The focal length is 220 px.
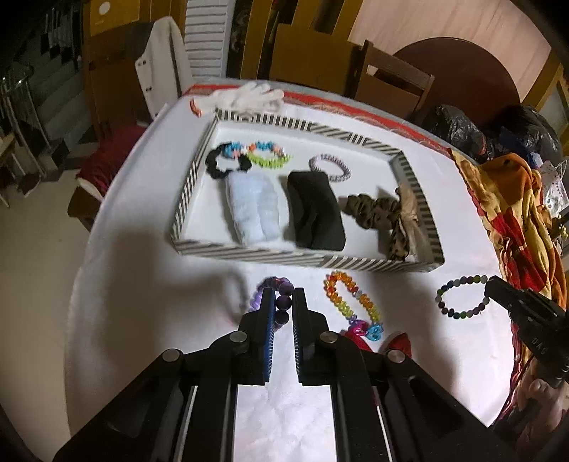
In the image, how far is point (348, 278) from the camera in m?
0.234

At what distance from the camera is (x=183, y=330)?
0.178 metres

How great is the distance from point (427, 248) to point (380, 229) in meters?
0.087

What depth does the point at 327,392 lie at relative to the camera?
0.176 metres

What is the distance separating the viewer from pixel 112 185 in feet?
0.801

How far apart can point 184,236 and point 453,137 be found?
1.027m

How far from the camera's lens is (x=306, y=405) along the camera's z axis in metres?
0.166

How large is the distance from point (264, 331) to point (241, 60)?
1083 millimetres

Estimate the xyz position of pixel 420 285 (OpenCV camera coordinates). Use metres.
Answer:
(0.188, 0.066, 0.257)

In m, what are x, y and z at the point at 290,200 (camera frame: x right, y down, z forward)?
(0.007, -0.048, 0.272)

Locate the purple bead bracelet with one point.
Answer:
[284,303]

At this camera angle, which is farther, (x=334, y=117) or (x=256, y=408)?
(x=334, y=117)

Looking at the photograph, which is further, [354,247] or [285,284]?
[354,247]

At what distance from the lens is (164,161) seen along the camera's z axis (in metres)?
0.265

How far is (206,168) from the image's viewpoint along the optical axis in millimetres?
269

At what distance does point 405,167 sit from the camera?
33.2 centimetres

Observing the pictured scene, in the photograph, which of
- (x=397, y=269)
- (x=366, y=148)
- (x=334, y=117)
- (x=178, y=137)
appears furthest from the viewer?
(x=334, y=117)

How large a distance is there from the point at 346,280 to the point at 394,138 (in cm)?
40.6
